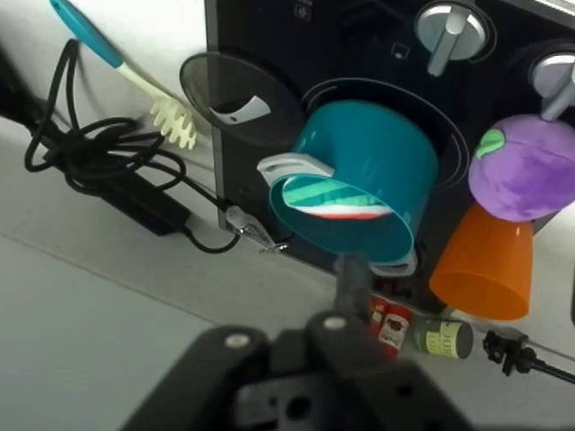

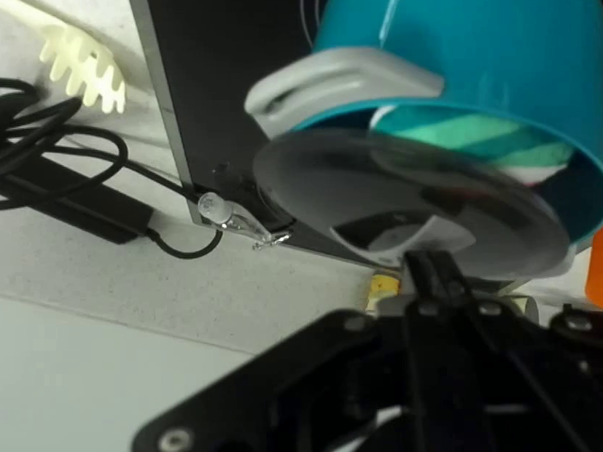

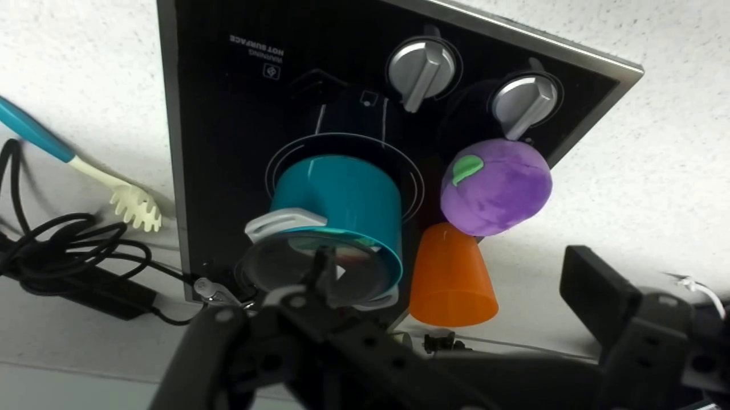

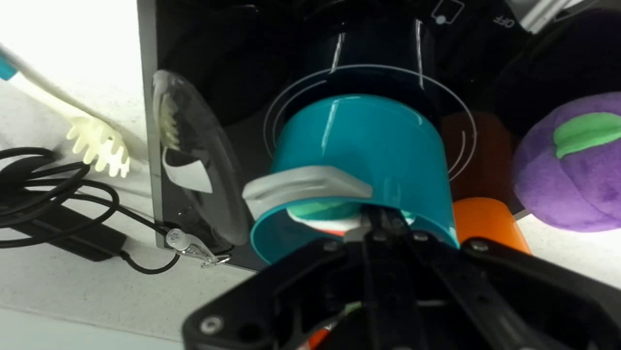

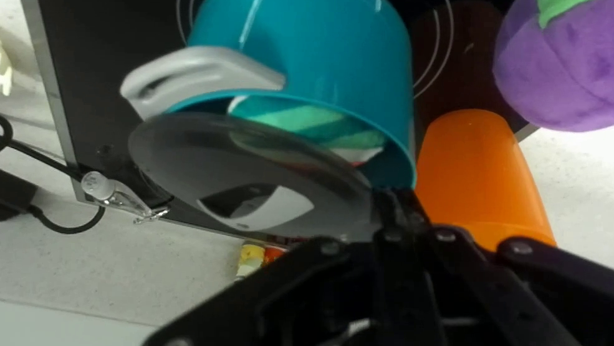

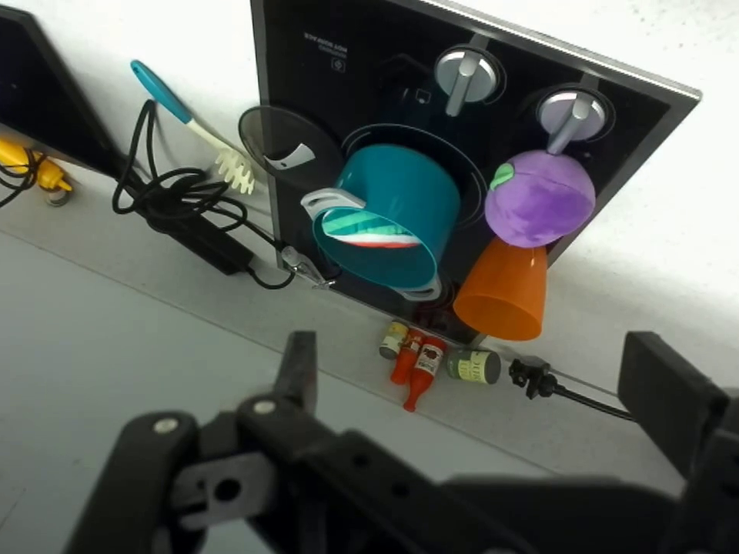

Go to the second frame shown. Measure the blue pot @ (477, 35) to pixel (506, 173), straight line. About 1.5 inches, straight-line.
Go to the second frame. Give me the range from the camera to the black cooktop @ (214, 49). About 10.4 inches from the camera.
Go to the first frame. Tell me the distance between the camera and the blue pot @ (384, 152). It's about 16.8 inches away.
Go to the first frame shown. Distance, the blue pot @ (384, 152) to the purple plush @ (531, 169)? It's about 4.1 inches.
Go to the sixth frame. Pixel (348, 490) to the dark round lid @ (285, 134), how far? 18.5 inches or so.
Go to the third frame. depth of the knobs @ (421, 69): The depth is 10.2 inches.
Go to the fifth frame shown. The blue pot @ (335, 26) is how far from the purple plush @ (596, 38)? Looks like 3.4 inches.
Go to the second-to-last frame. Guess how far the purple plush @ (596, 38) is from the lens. Estimated at 5.8 inches.
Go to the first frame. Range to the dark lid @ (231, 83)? Around 20.1 inches.
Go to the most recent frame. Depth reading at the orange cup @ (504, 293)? 18.2 inches from the camera.
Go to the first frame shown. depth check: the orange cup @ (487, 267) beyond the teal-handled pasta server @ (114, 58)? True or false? false
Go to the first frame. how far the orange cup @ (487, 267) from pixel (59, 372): Just about 21.1 inches.
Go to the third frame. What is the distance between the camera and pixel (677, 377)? Roughly 3.2 inches from the viewpoint.
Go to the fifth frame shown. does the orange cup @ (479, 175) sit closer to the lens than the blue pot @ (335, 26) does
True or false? false
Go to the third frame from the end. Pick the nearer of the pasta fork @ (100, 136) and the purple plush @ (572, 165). The purple plush is closer to the camera.
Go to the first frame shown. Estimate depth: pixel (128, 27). Approximately 20.2 inches.
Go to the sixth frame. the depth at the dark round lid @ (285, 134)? Somewhere near 20.5 inches.
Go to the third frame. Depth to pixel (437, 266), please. Somewhere near 14.2 inches.
